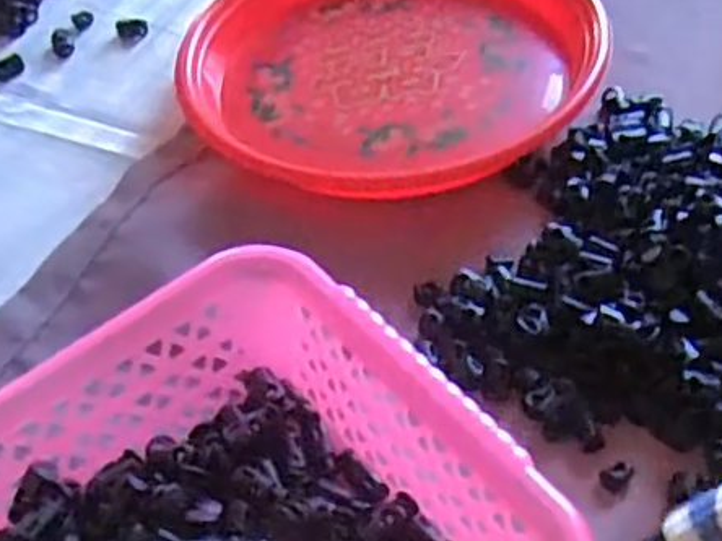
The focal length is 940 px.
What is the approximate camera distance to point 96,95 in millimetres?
623

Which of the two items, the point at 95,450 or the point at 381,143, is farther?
the point at 381,143

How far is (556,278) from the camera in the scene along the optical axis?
1.483 feet

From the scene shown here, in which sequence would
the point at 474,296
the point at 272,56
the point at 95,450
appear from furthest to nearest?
the point at 272,56, the point at 474,296, the point at 95,450

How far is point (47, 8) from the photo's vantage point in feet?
2.246

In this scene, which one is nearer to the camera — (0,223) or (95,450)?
(95,450)

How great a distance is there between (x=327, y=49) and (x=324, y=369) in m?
0.270

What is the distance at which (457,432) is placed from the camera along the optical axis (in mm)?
349

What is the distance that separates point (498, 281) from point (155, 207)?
19.9 centimetres

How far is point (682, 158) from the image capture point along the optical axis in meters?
0.484

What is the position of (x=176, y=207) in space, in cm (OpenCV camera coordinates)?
(-10.2, -3.5, 52.7)

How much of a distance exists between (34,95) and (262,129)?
0.172m

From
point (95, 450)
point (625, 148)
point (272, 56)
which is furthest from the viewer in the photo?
point (272, 56)

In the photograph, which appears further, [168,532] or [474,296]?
[474,296]

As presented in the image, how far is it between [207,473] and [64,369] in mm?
72

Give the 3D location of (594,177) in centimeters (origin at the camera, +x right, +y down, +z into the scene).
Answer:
(12.4, -4.9, 49.0)

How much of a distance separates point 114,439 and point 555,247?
228 mm

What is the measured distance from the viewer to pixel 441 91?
1.863 feet

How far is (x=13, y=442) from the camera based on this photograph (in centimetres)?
38.6

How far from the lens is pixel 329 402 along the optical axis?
1.383 ft

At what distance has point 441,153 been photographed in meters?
0.536

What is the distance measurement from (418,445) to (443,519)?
0.106 feet

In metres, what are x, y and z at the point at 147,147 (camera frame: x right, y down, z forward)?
(-0.130, -0.075, 0.580)
